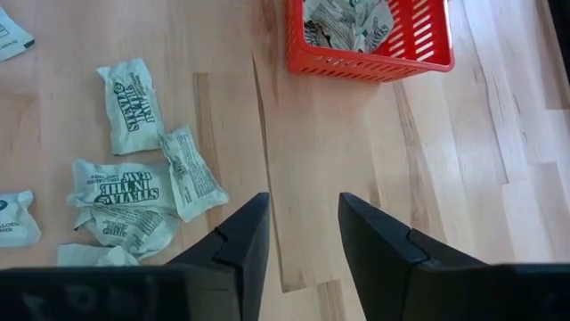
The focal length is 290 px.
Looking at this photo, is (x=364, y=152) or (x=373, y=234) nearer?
(x=373, y=234)

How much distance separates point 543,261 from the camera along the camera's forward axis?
0.266 meters

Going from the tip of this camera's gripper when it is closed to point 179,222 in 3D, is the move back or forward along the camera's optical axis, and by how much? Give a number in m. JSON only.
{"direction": "forward", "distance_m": 0.070}

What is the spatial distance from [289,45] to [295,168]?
8.6 cm

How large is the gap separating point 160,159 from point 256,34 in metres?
0.114

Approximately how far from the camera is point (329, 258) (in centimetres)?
20.6

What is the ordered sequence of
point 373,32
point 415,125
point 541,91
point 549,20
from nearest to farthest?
point 373,32, point 415,125, point 541,91, point 549,20

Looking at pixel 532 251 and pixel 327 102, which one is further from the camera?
pixel 532 251

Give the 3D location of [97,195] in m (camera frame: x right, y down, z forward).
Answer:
(-0.101, 0.020, 0.156)

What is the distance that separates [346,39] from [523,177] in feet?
0.734

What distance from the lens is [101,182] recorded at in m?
0.157

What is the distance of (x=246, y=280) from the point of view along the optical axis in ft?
0.216

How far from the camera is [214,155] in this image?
19.3 cm

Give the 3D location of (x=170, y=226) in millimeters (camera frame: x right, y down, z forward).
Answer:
(-68, 41, 176)

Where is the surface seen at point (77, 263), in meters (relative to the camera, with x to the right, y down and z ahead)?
(-0.113, 0.057, 0.157)

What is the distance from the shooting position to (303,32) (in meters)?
0.162

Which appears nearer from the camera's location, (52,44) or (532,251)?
(52,44)

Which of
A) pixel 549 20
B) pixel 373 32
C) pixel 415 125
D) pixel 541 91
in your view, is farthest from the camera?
pixel 549 20

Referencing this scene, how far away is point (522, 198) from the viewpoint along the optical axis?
0.271 m

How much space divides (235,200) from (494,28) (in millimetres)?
317

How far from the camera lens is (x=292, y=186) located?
8.09 inches

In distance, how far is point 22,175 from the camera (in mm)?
159

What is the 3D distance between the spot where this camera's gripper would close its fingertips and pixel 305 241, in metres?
0.101

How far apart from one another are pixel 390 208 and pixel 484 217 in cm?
9.8

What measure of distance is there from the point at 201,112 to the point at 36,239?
115mm

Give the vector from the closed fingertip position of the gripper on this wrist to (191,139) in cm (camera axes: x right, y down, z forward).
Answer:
(-6.8, -3.1, 7.4)

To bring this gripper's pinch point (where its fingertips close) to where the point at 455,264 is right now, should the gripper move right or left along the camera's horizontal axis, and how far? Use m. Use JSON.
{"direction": "right", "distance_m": 0.024}
